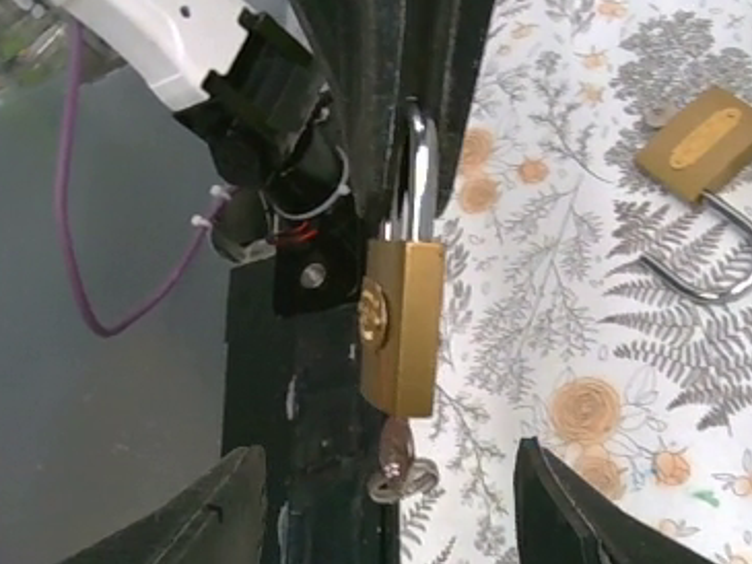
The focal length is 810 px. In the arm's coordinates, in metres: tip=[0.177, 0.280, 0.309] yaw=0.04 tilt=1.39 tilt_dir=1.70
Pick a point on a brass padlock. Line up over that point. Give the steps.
Brass padlock: pixel (400, 307)
Where the gripper would land: (392, 464)
Error right in the picture ~ 0.010 m
Error up in the picture ~ 0.021 m
Picture right, in the arm's axes = (cos(yaw), sin(yaw)) = (cos(0.04), sin(0.04)) = (0.999, 0.040)
Picture up, in the arm's axes = (-sin(yaw), cos(yaw)) = (-0.040, 0.999)
Move = error right * picture right + error up * picture up = 0.010 * (0.999, 0.040) + 0.021 * (-0.040, 0.999) = (0.009, 0.021) m
New position = tip + move = (0.177, 0.280) + (0.009, 0.021) = (0.186, 0.301) m
Distance to move = sqrt(0.009**2 + 0.021**2) = 0.023 m
Lined up before the move (within 0.02 m)? 0.023 >= 0.02, so no
